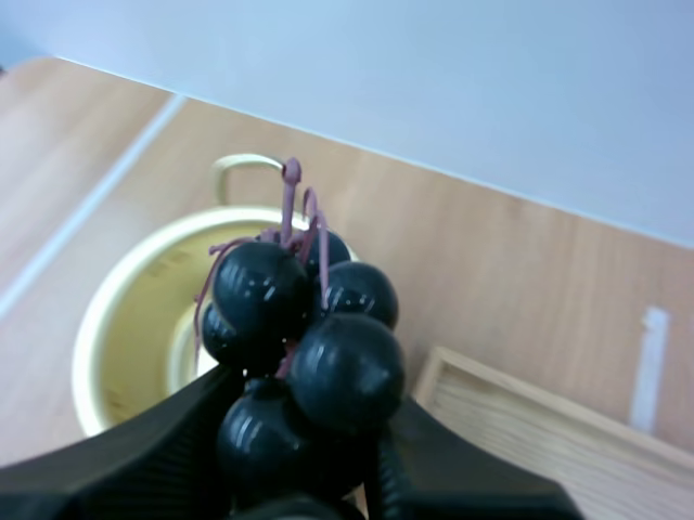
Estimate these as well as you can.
Along the camera's viewing axis, pixel x=458, y=285 is 30.4 cm out.
The range from the camera to pixel x=660, y=451 is 22.4 cm.
From the viewpoint of this photo, pixel x=561, y=30 is 21.6 cm away.
The depth of pixel x=442, y=342 is 28.6 cm.
Pixel x=593, y=35 has a depth from the camera of 21.0 cm.
